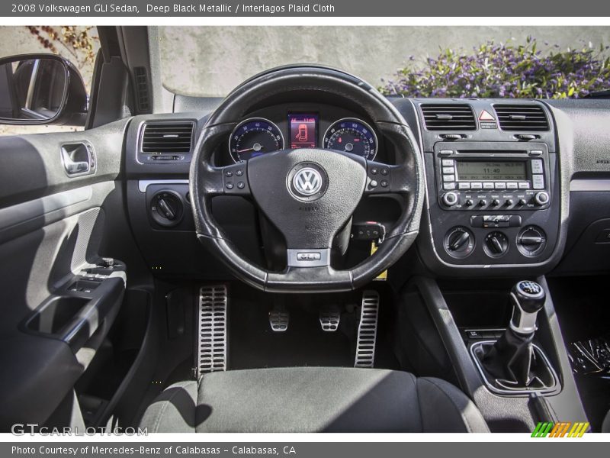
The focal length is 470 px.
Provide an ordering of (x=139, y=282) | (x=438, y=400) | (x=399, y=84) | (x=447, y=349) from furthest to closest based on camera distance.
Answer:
1. (x=399, y=84)
2. (x=139, y=282)
3. (x=447, y=349)
4. (x=438, y=400)

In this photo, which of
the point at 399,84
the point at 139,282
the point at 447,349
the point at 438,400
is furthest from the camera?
the point at 399,84

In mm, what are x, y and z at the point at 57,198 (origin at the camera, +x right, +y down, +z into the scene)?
(-851, -104, 1601)

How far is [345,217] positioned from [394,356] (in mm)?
1030

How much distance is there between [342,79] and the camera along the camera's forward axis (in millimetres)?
1516

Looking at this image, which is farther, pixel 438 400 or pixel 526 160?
pixel 526 160

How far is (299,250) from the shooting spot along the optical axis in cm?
162

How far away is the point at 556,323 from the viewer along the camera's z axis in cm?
184

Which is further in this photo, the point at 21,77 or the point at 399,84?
the point at 399,84

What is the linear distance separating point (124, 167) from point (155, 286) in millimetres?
599

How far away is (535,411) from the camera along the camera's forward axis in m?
1.55

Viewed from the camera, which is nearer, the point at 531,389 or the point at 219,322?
the point at 531,389

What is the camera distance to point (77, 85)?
2.12 meters

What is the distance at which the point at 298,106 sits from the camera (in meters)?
1.86

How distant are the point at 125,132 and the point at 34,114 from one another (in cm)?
42

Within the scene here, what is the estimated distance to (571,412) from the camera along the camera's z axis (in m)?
1.57

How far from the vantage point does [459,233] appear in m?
1.85

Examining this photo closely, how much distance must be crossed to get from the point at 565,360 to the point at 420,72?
310 cm

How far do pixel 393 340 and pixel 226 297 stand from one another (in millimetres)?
877

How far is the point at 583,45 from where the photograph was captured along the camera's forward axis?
4391mm

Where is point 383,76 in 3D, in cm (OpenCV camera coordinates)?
(81, -156, 476)

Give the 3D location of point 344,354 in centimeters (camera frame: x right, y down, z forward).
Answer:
(20, 64, 239)

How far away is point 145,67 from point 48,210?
943mm
